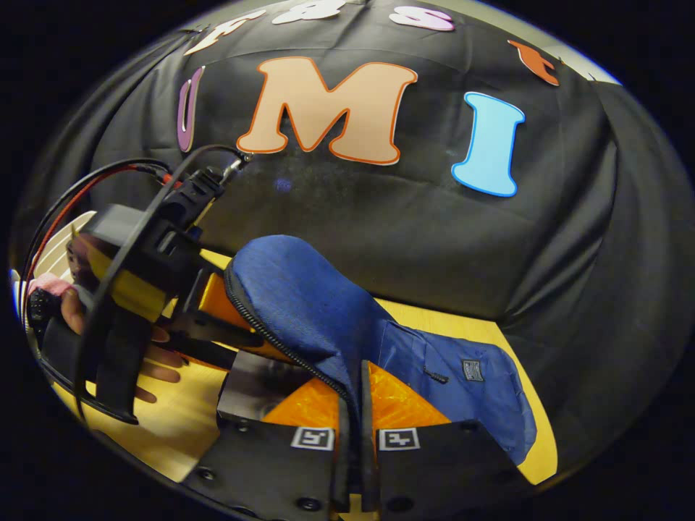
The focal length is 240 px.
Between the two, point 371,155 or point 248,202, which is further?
point 248,202

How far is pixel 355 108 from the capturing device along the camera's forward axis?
1.290 ft

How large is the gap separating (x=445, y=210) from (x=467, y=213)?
0.176ft

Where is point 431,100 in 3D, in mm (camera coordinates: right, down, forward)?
(179, -408, 367)

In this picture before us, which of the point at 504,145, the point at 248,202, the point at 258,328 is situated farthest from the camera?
the point at 248,202

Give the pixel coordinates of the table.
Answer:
(544,434)

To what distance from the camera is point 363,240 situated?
0.530 meters

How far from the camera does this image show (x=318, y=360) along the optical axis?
10.4cm

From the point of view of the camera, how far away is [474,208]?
1.493 feet

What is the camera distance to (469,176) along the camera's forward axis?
43.0 centimetres

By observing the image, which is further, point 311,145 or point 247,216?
point 247,216

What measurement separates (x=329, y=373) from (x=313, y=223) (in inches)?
18.45

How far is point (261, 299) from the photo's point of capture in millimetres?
102

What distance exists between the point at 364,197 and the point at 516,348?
0.715 m

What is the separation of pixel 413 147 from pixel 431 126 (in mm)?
75

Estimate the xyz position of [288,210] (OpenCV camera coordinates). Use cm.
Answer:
(-14.2, -13.5, 52.8)

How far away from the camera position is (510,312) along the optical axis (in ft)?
1.752

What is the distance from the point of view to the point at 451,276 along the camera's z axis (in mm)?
528
